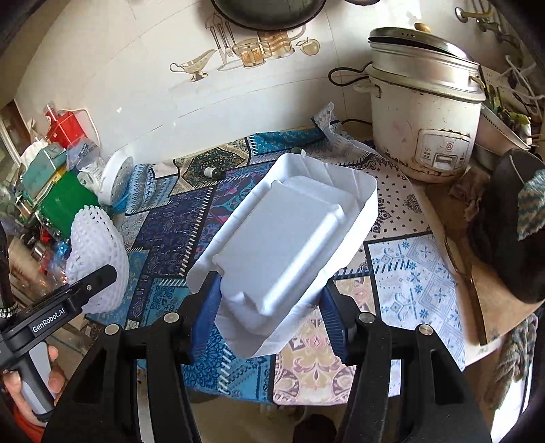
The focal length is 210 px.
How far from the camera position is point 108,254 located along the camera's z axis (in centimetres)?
15.1

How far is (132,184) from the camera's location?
536 millimetres

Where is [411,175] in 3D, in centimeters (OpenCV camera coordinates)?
(27.1, -9.3, 31.3)

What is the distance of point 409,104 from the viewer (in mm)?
225

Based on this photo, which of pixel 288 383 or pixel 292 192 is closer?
pixel 292 192

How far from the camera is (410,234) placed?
10.56 inches

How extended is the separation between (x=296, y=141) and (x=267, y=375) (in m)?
0.484

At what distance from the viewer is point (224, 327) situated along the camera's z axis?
4.64 inches

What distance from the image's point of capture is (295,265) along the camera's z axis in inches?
3.93

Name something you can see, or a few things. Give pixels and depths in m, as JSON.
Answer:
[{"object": "white foam tray", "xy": [282, 245], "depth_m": 0.108}]

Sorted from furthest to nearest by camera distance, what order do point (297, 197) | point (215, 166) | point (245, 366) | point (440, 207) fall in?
point (215, 166), point (440, 207), point (245, 366), point (297, 197)

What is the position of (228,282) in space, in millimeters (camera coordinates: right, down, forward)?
(-20, 31, 109)

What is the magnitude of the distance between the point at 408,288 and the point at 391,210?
0.140 metres

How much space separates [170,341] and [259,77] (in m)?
0.518

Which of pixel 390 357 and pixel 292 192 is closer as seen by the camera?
pixel 390 357

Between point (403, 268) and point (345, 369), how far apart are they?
0.157 metres

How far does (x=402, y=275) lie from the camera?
237 millimetres

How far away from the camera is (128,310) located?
322 millimetres
